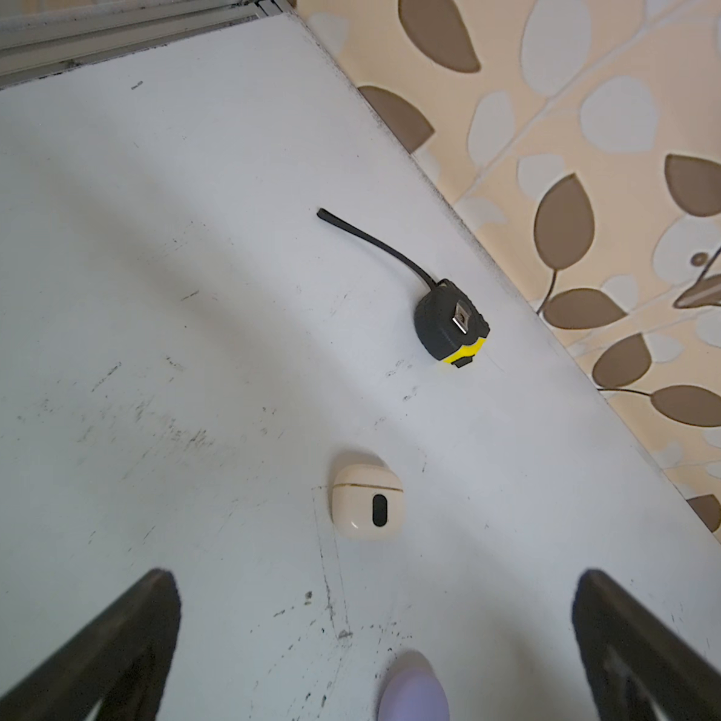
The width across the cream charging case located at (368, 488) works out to 5.0 centimetres.
